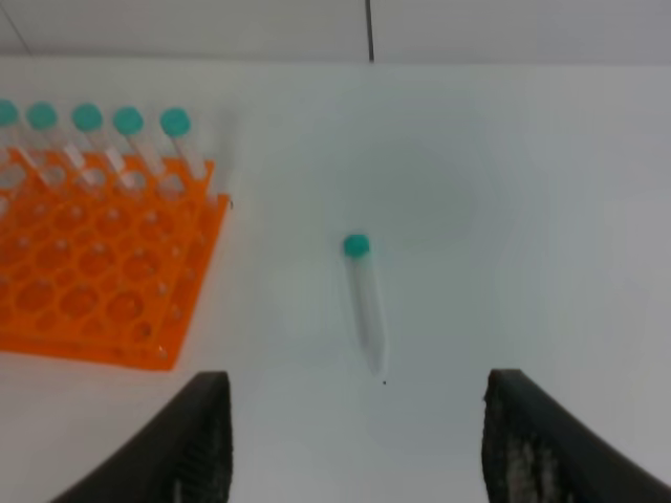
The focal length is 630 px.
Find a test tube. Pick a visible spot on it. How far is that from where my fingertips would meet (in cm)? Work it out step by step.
Where the fingertips would meet: at (357, 417), depth ≈ 12.0 cm
Test tube: at (364, 299), depth ≈ 49.5 cm
Forward = object depth - fingertip depth = 49.5 - 12.0 = 37.5 cm
Right of the fingertips ≈ 2.0 cm
Down from the fingertips ≈ 0.4 cm
Straight-line distance = sqrt(forward^2 + right^2 + down^2) = sqrt(37.5^2 + 2.0^2 + 0.4^2) = 37.6 cm
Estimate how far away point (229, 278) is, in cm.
51.9
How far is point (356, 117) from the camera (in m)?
0.591
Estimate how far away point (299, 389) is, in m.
0.464
